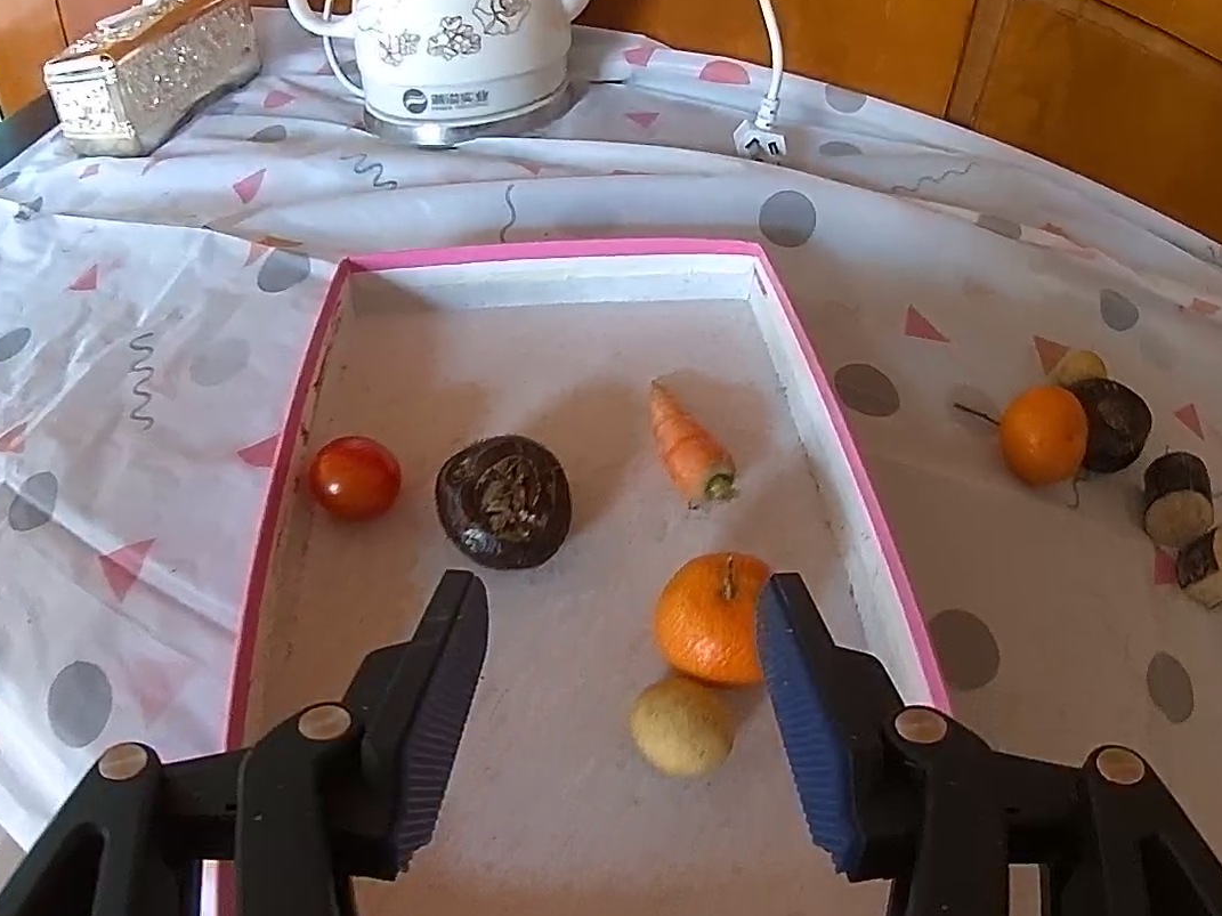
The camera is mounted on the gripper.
Q1. If the picture were gradually cropped from its left side, which of the tomato seen at (355, 477) or the carrot would survive longer?
A1. the carrot

Q2. Is the right half of the image free of the part of the pink-rimmed white tray seen at (835, 430)?
A2. no

Q3. Does nudging the tomato seen at (355, 477) on its right side, as the camera sees it, move it closer or farther, relative to the small yellowish fruit seen at (681, 724)?
A3. farther

Q4. Would pushing the white electric kettle to the right, as seen from the camera, move it toward the small yellowish fruit seen at (681, 724)?
A4. yes

Q5. On the horizontal interval spanning the centers of the carrot and the dark round fruit seen at (502, 502), which end, right or left, is the dark round fruit seen at (502, 502) at?
A5. left

Q6. If the image is read out row by row starting from the top, is the small yellowish fruit seen at (681, 724) reached after the tomato seen at (355, 477)?
A6. yes

